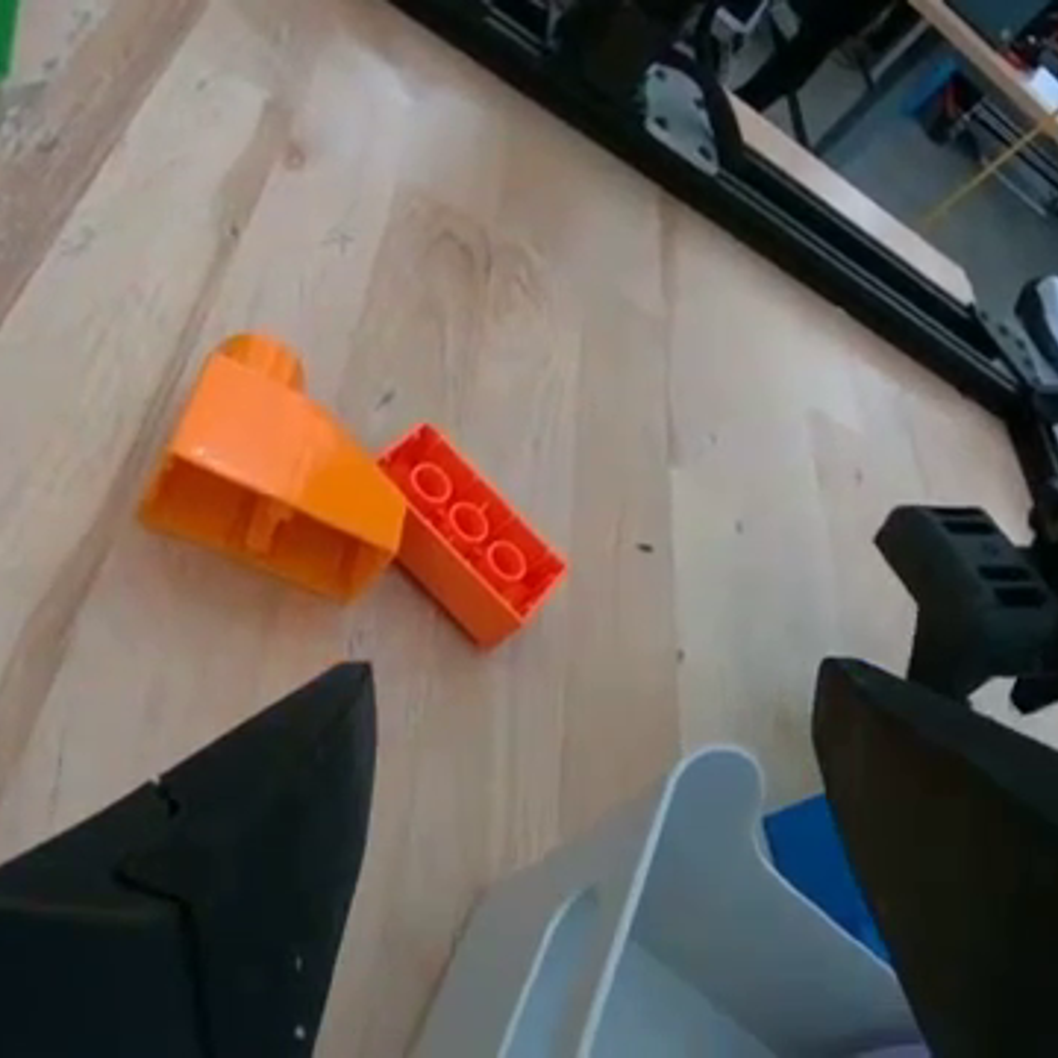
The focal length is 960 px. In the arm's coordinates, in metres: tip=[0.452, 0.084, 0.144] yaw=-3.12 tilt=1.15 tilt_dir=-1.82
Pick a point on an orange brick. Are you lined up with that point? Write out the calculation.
Orange brick: pixel (271, 489)
Going straight down, the gripper lands at: (213, 994)
Offset right in the picture ~ -0.019 m, after correcting for the viewing angle (in raw pixels, the point is right of the landing spot)
Offset up in the picture ~ 0.105 m
Picture right, in the arm's axes = (cos(yaw), sin(yaw)) = (cos(-3.12), sin(-3.12)) = (-1.000, -0.022)
Picture up, in the arm's axes = (-sin(yaw), cos(yaw)) = (0.022, -1.000)
Move = offset right * picture right + offset up * picture up = -0.019 * (-1.000, -0.022) + 0.105 * (0.022, -1.000) = (0.021, -0.105) m
Goal = tip + move = (0.452, 0.084) + (0.021, -0.105) = (0.473, -0.021) m
Length of the move = sqrt(0.021**2 + (-0.105)**2) = 0.107 m
Lined up (within 0.02 m)? 0.107 >= 0.02, so no
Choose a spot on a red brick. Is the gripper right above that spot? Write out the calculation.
Red brick: pixel (471, 530)
Going straight down, the gripper lands at: (213, 994)
Offset right in the picture ~ 0.045 m
Offset up in the picture ~ 0.131 m
Picture right, in the arm's axes = (cos(yaw), sin(yaw)) = (cos(-3.12), sin(-3.12)) = (-1.000, -0.022)
Picture up, in the arm's axes = (-sin(yaw), cos(yaw)) = (0.022, -1.000)
Move = offset right * picture right + offset up * picture up = 0.045 * (-1.000, -0.022) + 0.131 * (0.022, -1.000) = (-0.042, -0.132) m
Goal = tip + move = (0.452, 0.084) + (-0.042, -0.132) = (0.410, -0.048) m
Length of the move = sqrt((-0.042)**2 + (-0.132)**2) = 0.139 m
Lined up (within 0.02 m)? 0.139 >= 0.02, so no
